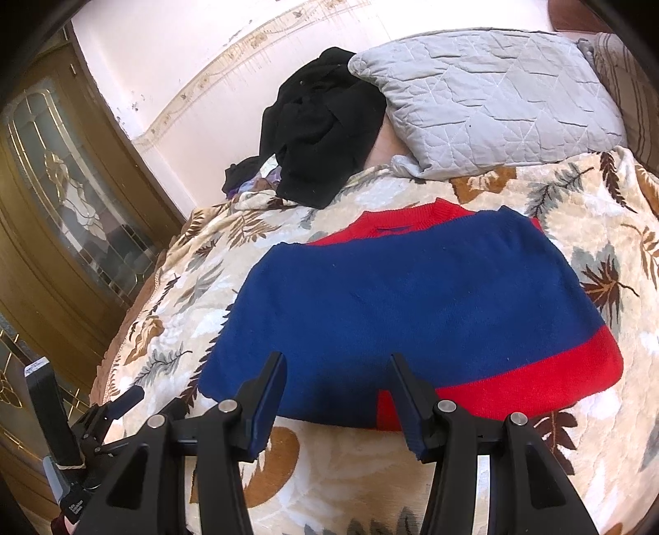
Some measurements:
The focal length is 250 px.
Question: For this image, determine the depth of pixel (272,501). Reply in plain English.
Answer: Measured from the camera, pixel (272,501) is 15.7 cm away.

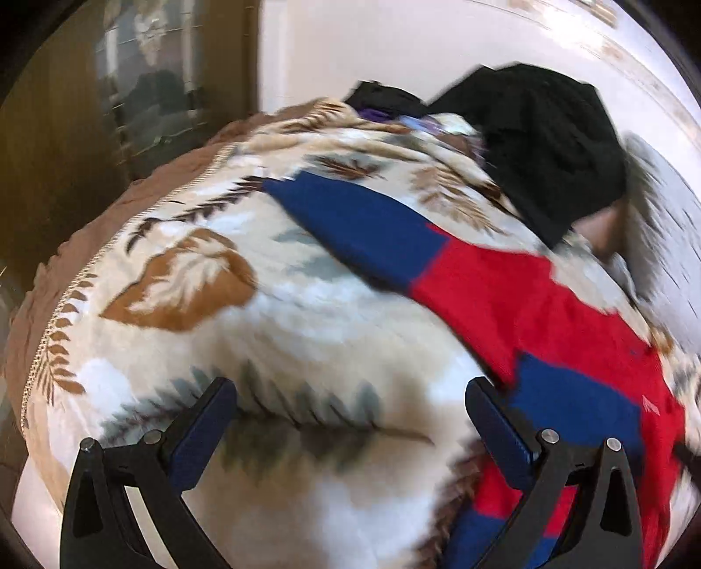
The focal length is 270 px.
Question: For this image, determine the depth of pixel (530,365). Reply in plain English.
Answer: Measured from the camera, pixel (530,365) is 16.8 cm away.

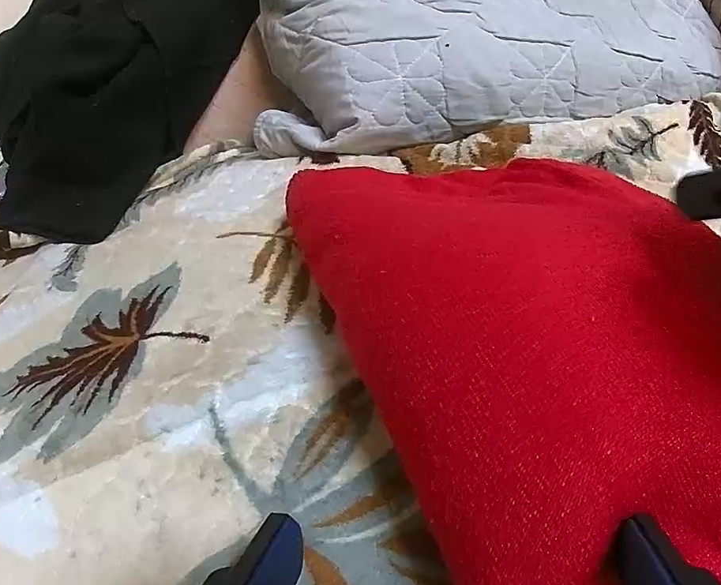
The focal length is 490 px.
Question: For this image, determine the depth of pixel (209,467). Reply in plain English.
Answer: Measured from the camera, pixel (209,467) is 18.1 cm away.

